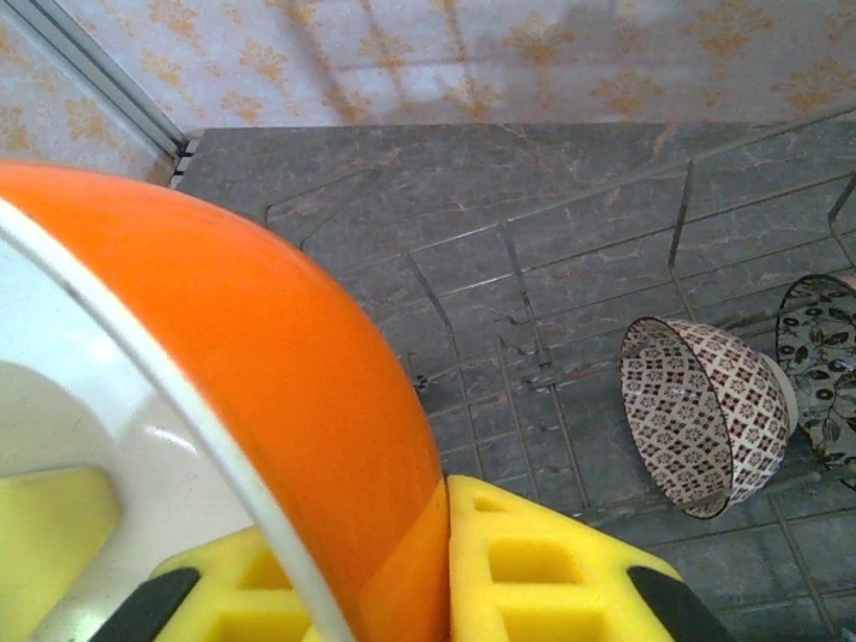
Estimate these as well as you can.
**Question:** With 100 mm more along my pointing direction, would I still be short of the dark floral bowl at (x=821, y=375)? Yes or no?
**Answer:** Yes

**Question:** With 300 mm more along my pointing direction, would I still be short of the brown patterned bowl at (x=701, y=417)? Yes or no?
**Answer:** No

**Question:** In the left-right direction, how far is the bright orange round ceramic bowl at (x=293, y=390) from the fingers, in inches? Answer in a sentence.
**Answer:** In the left-right direction, the bright orange round ceramic bowl at (x=293, y=390) is displaced from the claw by 0.5 in left.

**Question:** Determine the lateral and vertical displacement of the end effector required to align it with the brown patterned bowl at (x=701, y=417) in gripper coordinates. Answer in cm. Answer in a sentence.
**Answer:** To center the brown patterned bowl at (x=701, y=417) on the tool axis, the gripper moves 19.1 cm right and 15.5 cm down.

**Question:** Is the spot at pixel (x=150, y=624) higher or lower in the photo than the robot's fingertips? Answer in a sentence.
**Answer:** The spot at pixel (x=150, y=624) is lower in the photo.

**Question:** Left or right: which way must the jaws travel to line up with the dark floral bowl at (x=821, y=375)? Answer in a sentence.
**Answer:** Relative to the gripper, the dark floral bowl at (x=821, y=375) is on the right.

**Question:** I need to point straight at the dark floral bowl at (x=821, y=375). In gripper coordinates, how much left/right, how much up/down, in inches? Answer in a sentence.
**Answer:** The alignment correction needed for the dark floral bowl at (x=821, y=375) in gripper coordinates is 10.1 in right and 4.7 in down.

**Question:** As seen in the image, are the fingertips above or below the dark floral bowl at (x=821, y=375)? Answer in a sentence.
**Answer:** In the image, the fingertips are below the dark floral bowl at (x=821, y=375).

